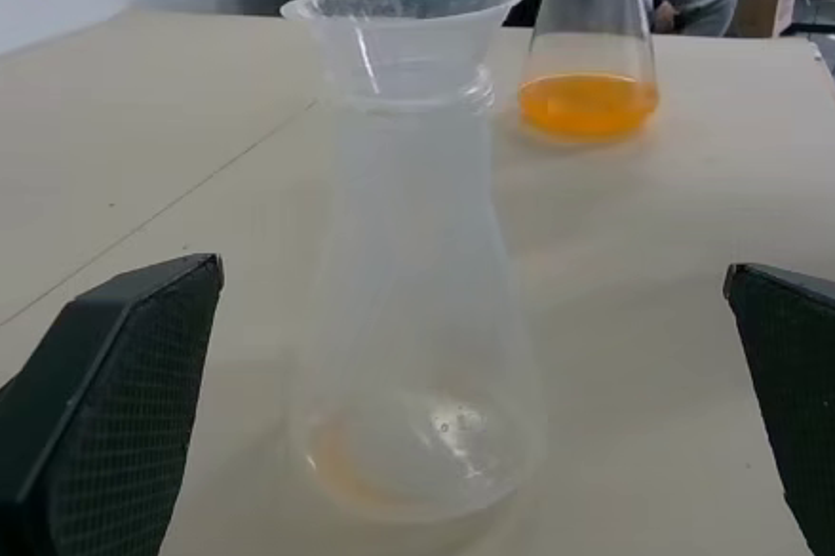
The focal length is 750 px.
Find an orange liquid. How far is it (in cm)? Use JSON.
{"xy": [584, 105], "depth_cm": 43.5}
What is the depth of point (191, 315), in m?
0.09
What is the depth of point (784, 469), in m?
0.09
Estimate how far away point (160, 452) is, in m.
0.08
